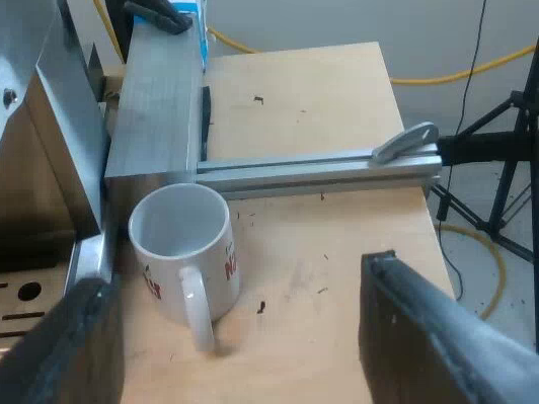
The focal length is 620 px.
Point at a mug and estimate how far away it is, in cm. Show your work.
Pixel: (184, 243)
Edge pixels: (172, 184), (201, 350)
Apparent size = √((201 − 172)² + (350 − 184)²) = 169 px
True size ≈ 13.7 cm
Distance from the camera = focal length × true size / apparent size = 620 × 13.7 / 169 = 50.3 cm
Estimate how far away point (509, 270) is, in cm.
141.0
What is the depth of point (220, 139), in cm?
71.5
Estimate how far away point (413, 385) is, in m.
0.10
